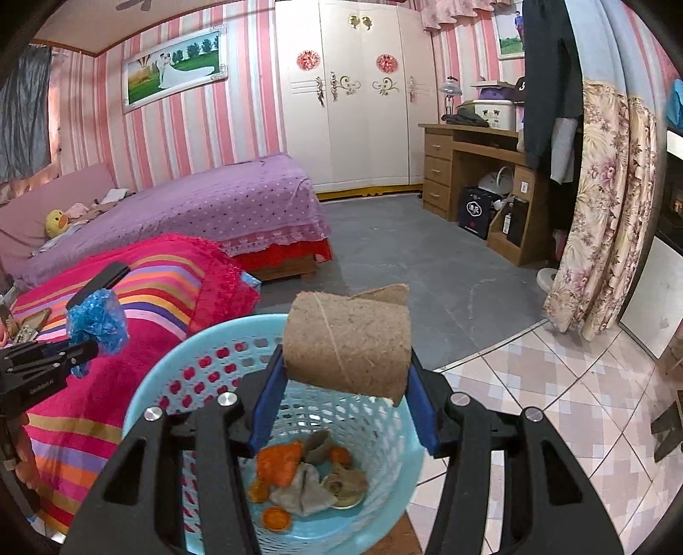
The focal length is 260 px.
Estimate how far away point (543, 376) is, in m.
0.66
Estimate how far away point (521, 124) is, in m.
1.19
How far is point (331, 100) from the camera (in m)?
1.98
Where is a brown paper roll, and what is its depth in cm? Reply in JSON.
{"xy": [347, 342], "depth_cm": 10.7}
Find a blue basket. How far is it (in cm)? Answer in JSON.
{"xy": [145, 384], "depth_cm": 18.5}
